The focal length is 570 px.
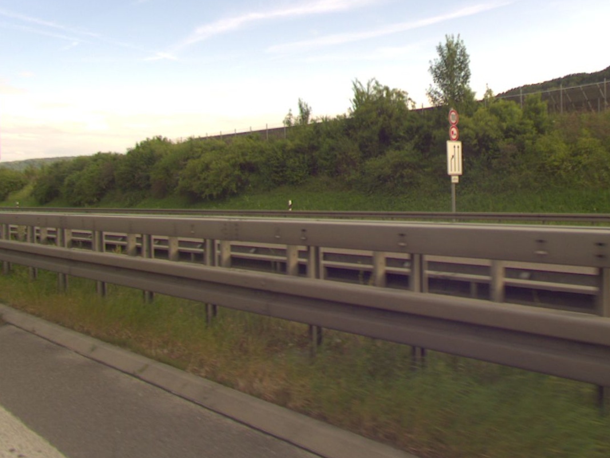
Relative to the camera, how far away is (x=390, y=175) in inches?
1347

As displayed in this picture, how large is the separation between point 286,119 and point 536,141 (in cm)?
2392

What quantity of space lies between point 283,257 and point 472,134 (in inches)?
972

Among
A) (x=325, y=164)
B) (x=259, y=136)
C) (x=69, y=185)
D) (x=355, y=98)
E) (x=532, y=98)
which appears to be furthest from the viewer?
(x=69, y=185)

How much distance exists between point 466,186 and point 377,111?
1191 cm

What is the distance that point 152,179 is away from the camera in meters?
53.3

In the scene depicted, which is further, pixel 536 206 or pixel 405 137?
pixel 405 137

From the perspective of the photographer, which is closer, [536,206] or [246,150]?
[536,206]

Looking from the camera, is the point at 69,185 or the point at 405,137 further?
the point at 69,185

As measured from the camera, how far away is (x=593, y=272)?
295cm

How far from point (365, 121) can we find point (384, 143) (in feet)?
7.04

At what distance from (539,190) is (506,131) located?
4606 millimetres

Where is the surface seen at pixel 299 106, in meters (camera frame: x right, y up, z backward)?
(-0.40, 9.86, -47.21)

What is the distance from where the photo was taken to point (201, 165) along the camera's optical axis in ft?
154

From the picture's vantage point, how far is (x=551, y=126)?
3020 centimetres

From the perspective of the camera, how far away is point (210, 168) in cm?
4414

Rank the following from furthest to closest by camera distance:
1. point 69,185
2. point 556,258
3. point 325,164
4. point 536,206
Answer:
point 69,185
point 325,164
point 536,206
point 556,258

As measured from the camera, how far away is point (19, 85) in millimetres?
14762

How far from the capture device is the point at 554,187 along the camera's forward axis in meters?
26.3

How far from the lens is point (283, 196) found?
4087 cm

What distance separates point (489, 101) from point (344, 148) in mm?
9871

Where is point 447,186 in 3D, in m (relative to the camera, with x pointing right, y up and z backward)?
(7.96, 2.30, -31.21)

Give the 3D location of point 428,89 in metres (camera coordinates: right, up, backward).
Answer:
(8.18, 8.97, -36.86)
